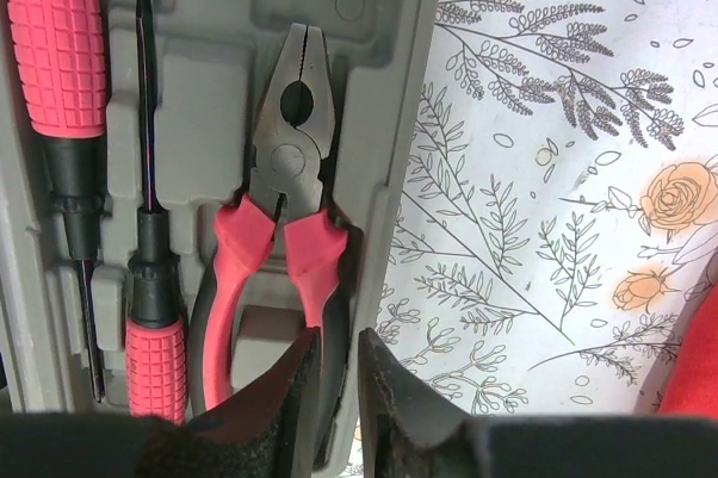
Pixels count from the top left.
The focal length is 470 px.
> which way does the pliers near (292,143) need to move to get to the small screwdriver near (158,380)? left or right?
Left
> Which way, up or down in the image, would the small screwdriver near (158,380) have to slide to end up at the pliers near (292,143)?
Up
